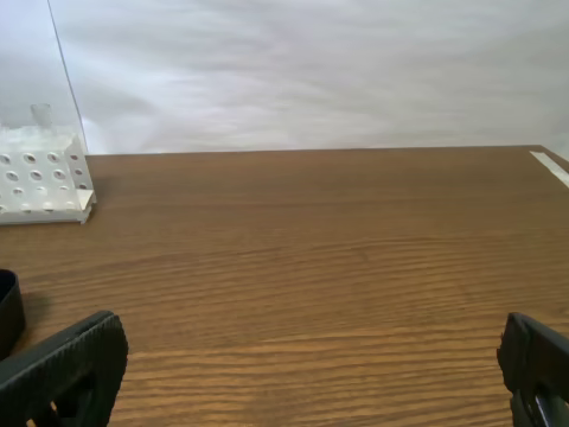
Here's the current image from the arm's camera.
What distance separates the spot at pixel x=535, y=254 from the camera? approx. 16.1 inches
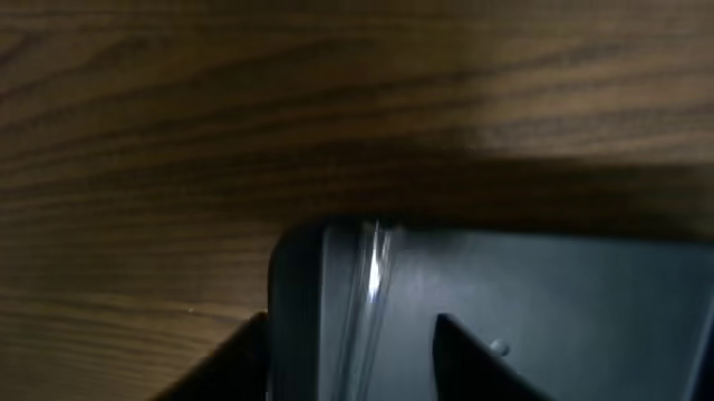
What distance separates the spot at pixel x=124, y=383 from the camera? approx. 7.4 inches
